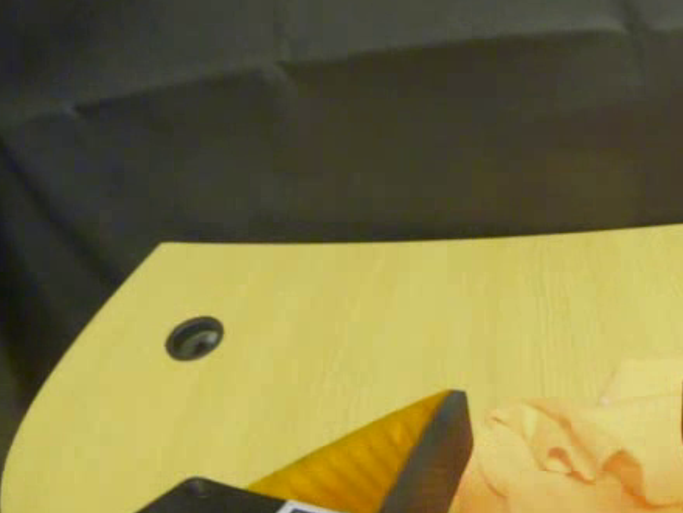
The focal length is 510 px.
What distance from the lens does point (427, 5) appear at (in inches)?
14.12

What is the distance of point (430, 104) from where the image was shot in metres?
0.409

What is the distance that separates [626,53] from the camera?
31.6 cm

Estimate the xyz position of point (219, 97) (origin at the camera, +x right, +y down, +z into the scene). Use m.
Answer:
(-0.139, -0.172, 0.490)

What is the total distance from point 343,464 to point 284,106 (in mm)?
411

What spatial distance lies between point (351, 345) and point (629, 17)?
1.193 feet

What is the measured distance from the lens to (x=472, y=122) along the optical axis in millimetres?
404

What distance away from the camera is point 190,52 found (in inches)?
18.82

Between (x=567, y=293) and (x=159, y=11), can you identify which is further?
(x=159, y=11)

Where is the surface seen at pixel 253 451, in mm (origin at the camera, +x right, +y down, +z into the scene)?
(-72, 145, 310)

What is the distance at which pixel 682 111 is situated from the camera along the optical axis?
1.061 feet

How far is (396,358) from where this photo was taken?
345mm

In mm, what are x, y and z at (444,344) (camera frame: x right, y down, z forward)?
(68, 70, 342)

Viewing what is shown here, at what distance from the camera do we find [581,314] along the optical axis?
321mm

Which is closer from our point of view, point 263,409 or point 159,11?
point 263,409

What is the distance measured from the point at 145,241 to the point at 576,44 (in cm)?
59.1

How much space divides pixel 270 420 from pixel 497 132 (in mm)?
321

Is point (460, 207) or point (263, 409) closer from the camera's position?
point (263, 409)

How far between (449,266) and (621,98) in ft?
0.721

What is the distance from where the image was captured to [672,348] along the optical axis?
0.266 metres

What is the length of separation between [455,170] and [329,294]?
170mm
